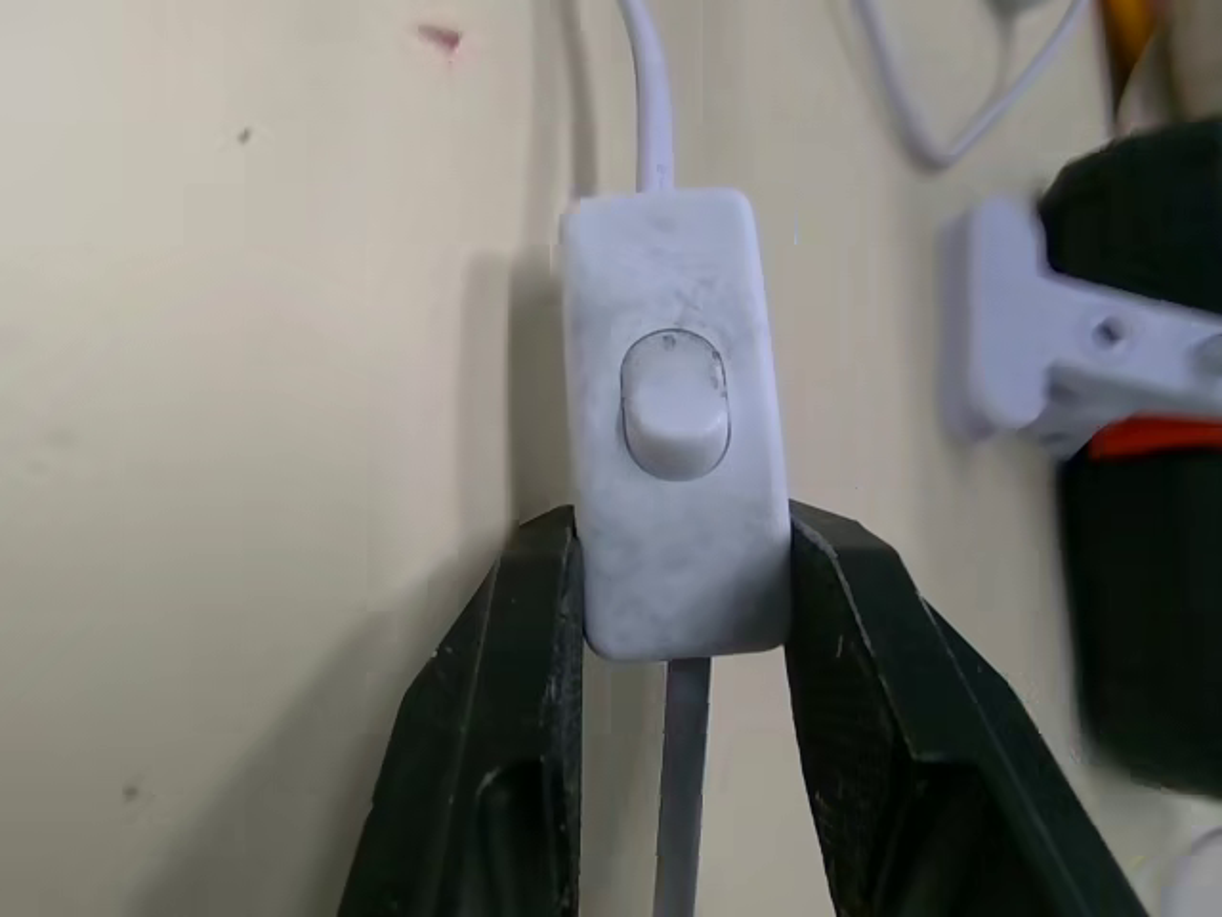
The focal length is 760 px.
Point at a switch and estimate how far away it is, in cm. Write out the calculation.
Position in the image: (673, 373)
Edges: (669, 331), (681, 480)
Apparent size = √((681 - 669)² + (480 - 331)²) = 149 px
True size ≈ 1.8 cm
Depth = focal length · true size / apparent size = 760 · 1.8 / 149 = 9.2 cm
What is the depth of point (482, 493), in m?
0.101
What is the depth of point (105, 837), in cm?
7.0
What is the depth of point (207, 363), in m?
0.081
